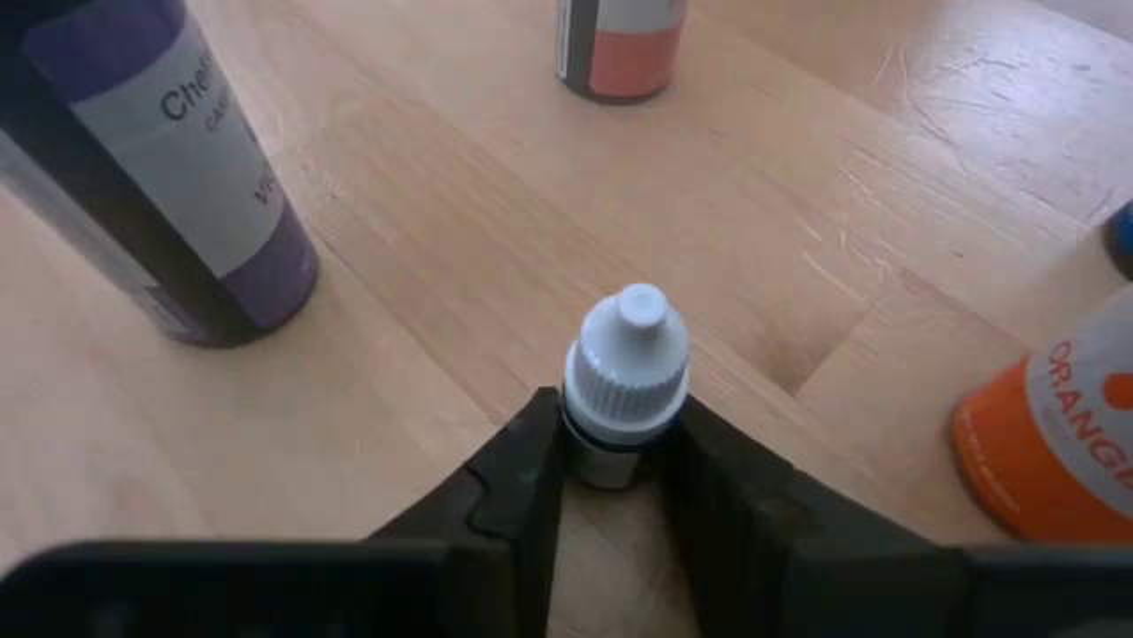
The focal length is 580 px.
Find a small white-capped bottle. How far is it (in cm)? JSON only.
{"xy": [627, 357], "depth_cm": 7.9}
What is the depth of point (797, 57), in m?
0.182
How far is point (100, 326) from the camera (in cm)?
12.3
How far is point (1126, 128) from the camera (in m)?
0.168
